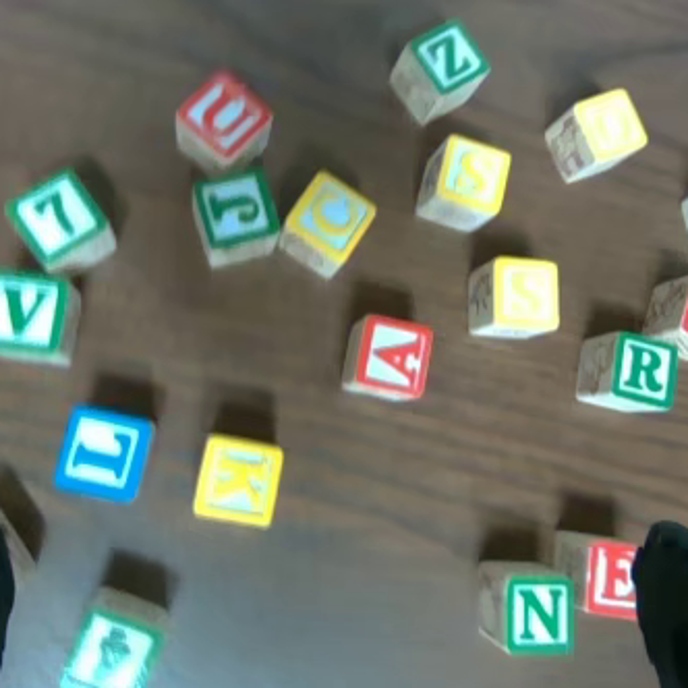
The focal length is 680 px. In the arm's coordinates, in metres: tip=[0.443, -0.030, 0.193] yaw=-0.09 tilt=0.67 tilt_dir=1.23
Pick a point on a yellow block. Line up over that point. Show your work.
Yellow block: pixel (241, 461)
Spot straight below the gripper: (229, 491)
Error right in the picture ≈ 0.004 m
Error up in the picture ≈ 0.011 m
Picture right, in the arm's axes = (cos(yaw), sin(yaw)) = (cos(-0.09), sin(-0.09)) = (0.996, -0.090)
Picture up, in the arm's axes = (-sin(yaw), cos(yaw)) = (0.090, 0.996)
Move = error right × picture right + error up × picture up = 0.004 × (0.996, -0.090) + 0.011 × (0.090, 0.996) = (0.005, 0.011) m
Goal = tip + move = (0.443, -0.030) + (0.005, 0.011) = (0.448, -0.019) m
Distance to move = √(0.005² + 0.011²) = 0.012 m
Lined up before the move (within 0.02 m)? 0.012 < 0.02, so yes
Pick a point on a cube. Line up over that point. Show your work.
Cube: pixel (440, 73)
Spot straight below the gripper: (229, 491)
Error right in the picture ≈ 0.088 m
Error up in the picture ≈ 0.183 m
Picture right, in the arm's axes = (cos(yaw), sin(yaw)) = (cos(-0.09), sin(-0.09)) = (0.996, -0.090)
Picture up, in the arm's axes = (-sin(yaw), cos(yaw)) = (0.090, 0.996)
Move = error right × picture right + error up × picture up = 0.088 × (0.996, -0.090) + 0.183 × (0.090, 0.996) = (0.104, 0.174) m
Goal = tip + move = (0.443, -0.030) + (0.104, 0.174) = (0.547, 0.144) m
Distance to move = √(0.104² + 0.174²) = 0.203 m
Lined up before the move (within 0.02 m)? 0.203 ≥ 0.02, so no
